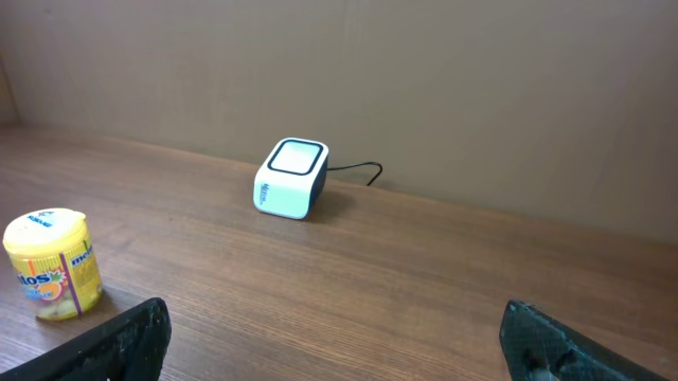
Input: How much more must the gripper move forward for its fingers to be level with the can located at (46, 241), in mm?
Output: 170 mm
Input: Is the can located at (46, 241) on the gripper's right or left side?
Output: Left
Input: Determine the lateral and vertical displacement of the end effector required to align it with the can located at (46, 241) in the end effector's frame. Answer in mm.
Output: 246 mm to the left, 89 mm down
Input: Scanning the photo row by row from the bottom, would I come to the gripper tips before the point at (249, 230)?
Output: Yes
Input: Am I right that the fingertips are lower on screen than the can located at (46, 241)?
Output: Yes
